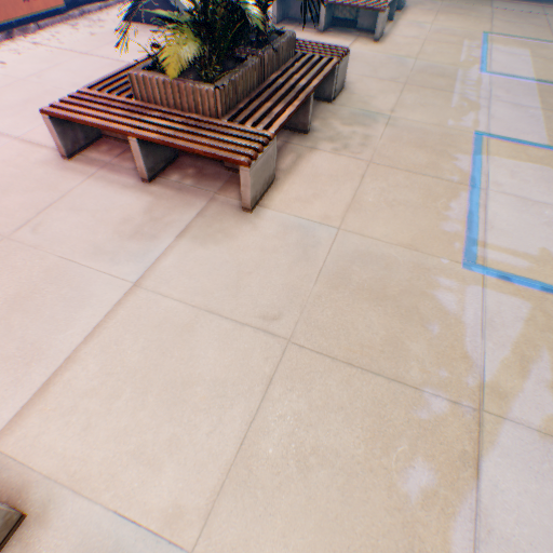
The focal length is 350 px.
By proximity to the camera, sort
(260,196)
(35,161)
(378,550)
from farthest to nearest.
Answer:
1. (35,161)
2. (260,196)
3. (378,550)

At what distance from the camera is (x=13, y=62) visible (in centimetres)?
663

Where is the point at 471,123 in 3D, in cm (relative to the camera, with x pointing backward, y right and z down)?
(-554, 310, -242)

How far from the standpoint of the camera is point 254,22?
3.55 m

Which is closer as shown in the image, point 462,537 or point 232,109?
point 462,537

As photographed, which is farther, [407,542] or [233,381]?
[233,381]

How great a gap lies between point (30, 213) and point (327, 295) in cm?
328

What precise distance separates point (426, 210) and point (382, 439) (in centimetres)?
273

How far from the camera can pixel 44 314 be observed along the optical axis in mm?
2911

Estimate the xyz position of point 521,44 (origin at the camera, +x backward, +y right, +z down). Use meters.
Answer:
(-8.45, 5.91, -5.57)

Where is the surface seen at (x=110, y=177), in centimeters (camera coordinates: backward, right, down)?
(-426, -200, -119)

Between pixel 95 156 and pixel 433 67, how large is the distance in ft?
22.1

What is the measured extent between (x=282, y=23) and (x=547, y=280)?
29.2 feet

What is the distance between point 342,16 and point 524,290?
8484 mm

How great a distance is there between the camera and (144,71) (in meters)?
4.09

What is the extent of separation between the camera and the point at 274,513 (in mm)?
2008

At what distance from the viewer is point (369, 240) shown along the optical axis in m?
3.64

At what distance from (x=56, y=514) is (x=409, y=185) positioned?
4.54 meters

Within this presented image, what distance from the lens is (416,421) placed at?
7.83 ft

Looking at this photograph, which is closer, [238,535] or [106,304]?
[238,535]

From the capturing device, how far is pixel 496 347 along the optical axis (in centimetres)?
281

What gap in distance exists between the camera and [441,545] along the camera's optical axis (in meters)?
1.92

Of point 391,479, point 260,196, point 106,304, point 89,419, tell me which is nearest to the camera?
point 391,479
